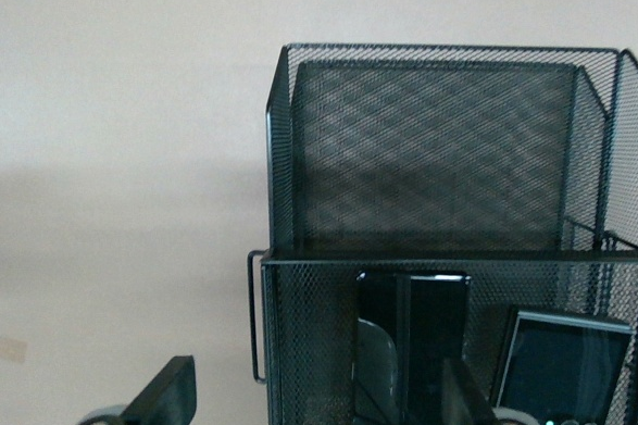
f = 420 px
Would packing the longer black phone @ 418,355 away shrink the tally of items left of the gripper in the camera's view? -> no
Which way should the wrist camera pan, left or right, to bring the longer black phone @ 418,355 to the middle of the image? -> right
Would you need to add to the squarish black phone @ 560,370's x-coordinate to reach the centre's x? -> no
